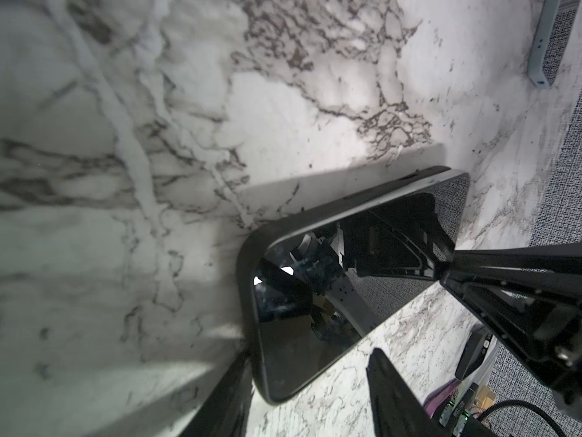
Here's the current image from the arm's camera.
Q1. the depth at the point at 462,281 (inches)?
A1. ~5.9 in

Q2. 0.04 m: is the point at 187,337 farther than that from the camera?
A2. Yes

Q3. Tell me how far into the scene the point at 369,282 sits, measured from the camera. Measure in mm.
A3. ~115 mm

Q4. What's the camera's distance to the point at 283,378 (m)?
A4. ~0.096 m

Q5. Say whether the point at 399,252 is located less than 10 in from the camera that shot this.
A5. Yes

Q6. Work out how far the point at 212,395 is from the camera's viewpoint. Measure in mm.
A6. ~77 mm

